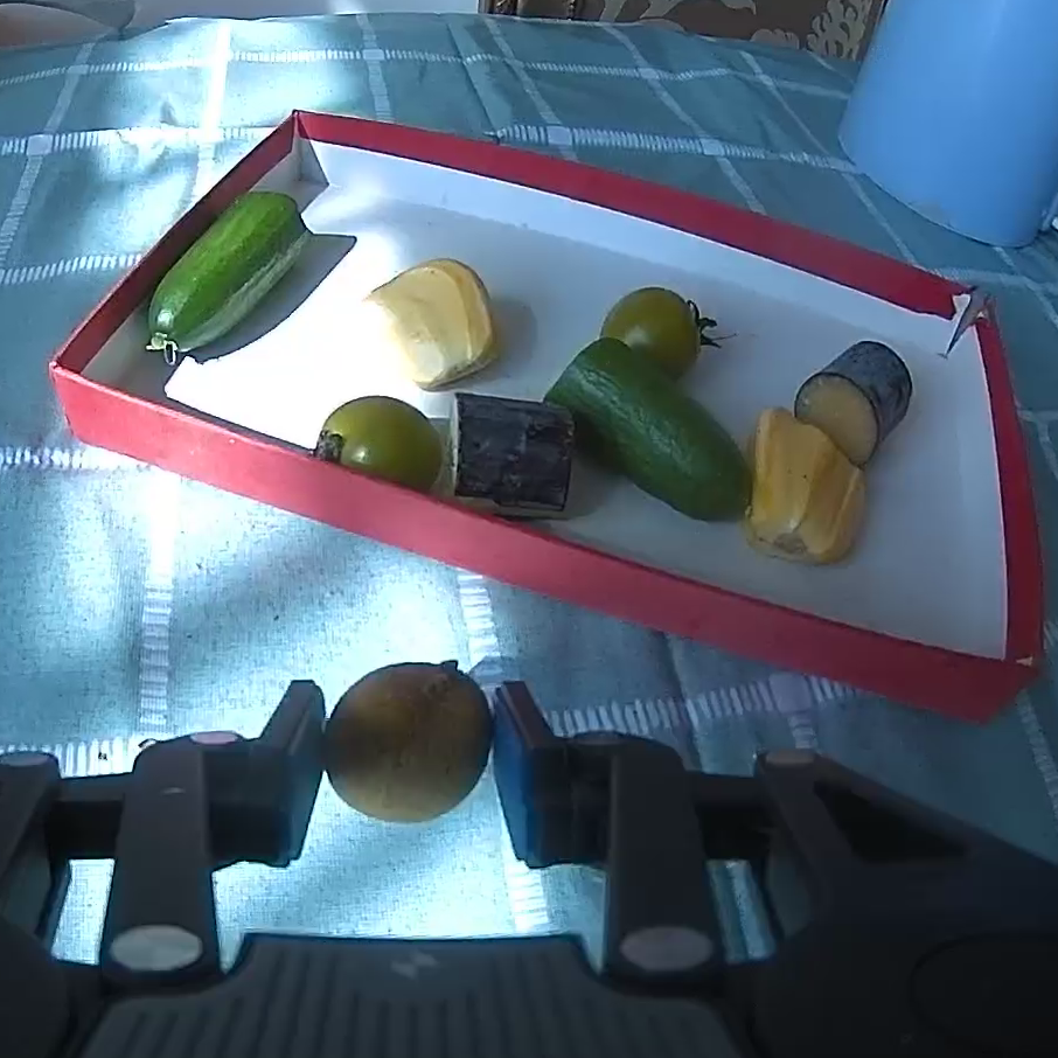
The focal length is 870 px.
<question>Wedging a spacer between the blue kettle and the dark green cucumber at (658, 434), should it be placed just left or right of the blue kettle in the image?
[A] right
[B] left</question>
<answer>B</answer>
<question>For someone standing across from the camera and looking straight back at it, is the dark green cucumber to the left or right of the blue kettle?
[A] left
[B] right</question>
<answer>B</answer>
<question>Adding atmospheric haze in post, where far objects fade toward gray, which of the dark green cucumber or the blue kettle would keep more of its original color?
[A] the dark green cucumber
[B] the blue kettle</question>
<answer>A</answer>
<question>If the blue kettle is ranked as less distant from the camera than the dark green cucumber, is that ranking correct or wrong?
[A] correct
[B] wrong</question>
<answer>B</answer>
